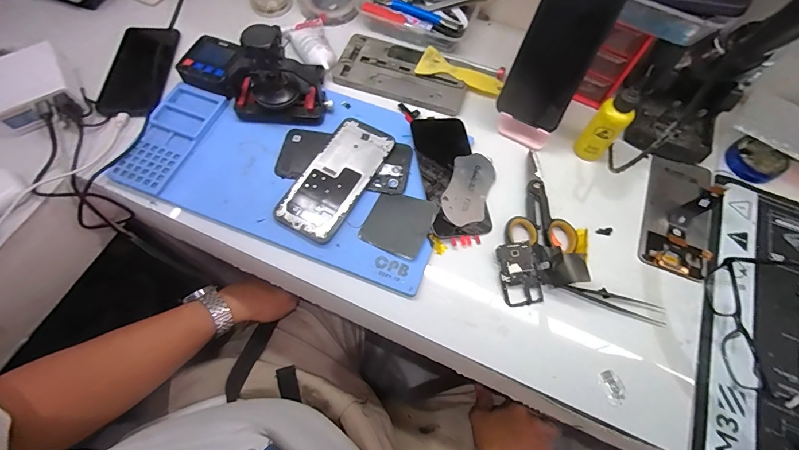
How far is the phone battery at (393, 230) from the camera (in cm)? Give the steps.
Opposite edges: (369, 212), (427, 238)
Actual span parallel to the image plane ≈ 7.1 cm
Span in pixels = √((427 − 369)² + (238 − 212)²) = 64 px
Focal length ≈ 380 px
Distance from the camera = focal length × actual span / span in pixels = 380 × 7.1 / 64 = 42.2 cm
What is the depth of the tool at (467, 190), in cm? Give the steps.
Opposite edges: (478, 153), (457, 226)
Actual span parallel to the image plane ≈ 9.0 cm
Span in pixels = √((478 − 457)² + (226 − 153)²) = 76 px
Distance from the camera = focal length × actual span / span in pixels = 380 × 9.0 / 76 = 45.0 cm
